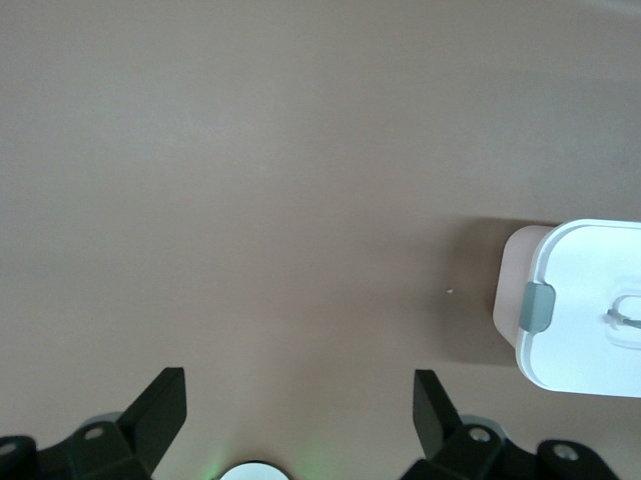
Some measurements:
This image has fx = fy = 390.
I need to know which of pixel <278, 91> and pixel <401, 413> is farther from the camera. pixel <401, 413>
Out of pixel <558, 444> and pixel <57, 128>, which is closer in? pixel <558, 444>
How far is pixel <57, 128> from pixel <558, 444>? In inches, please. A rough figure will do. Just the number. 28
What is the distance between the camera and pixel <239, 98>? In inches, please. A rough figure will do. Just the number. 23
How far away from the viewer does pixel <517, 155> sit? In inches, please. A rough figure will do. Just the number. 24
